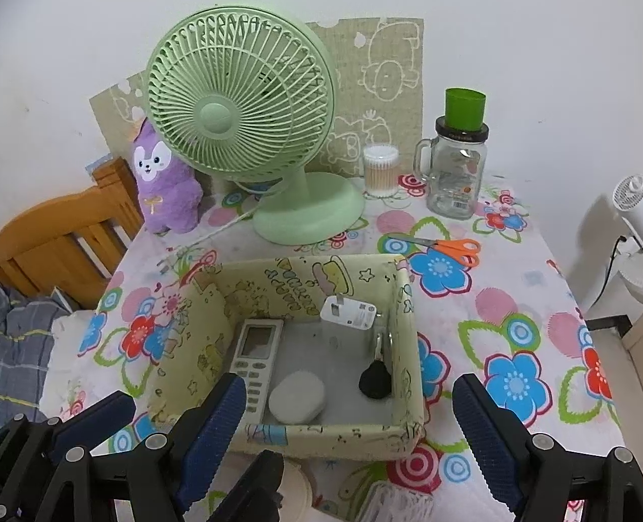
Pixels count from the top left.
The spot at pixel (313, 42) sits 22.6 cm from the camera.
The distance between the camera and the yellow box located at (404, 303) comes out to 22.6 cm.
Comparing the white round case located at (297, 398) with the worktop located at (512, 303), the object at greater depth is the worktop.
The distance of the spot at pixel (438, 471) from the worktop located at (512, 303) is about 21.2 cm.
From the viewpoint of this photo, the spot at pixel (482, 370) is 26.7 cm away.
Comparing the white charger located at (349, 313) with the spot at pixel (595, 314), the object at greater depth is the spot at pixel (595, 314).
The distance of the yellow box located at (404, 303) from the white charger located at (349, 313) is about 5.8 cm.
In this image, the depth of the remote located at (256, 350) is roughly 29.6 cm.
